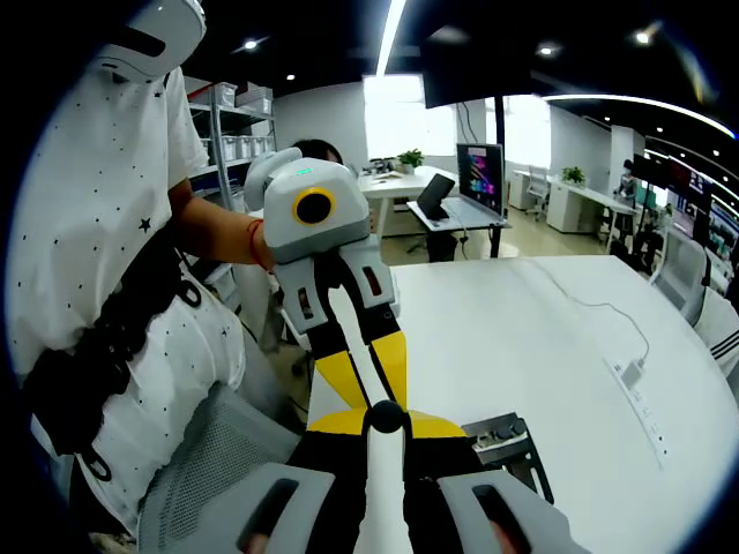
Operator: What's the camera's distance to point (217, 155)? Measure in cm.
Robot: About 127 cm
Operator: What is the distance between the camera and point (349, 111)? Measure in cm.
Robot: About 323 cm
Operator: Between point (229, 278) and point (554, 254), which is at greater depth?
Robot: Point (554, 254)
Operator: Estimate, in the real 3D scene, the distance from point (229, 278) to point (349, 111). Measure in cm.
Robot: About 342 cm
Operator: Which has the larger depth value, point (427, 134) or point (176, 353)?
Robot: Point (427, 134)
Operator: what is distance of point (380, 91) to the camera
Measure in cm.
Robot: About 308 cm
